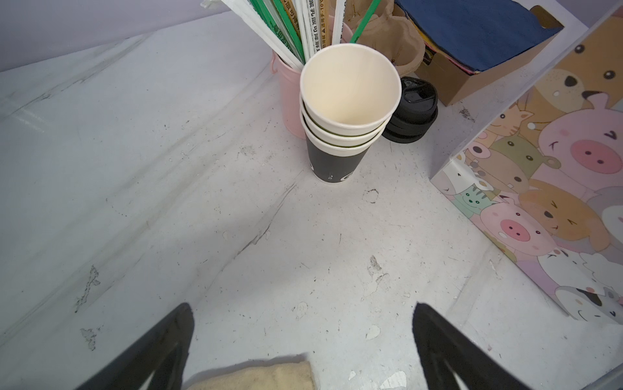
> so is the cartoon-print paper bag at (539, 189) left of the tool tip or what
No.
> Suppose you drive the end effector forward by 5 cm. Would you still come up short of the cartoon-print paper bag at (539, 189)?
Yes.
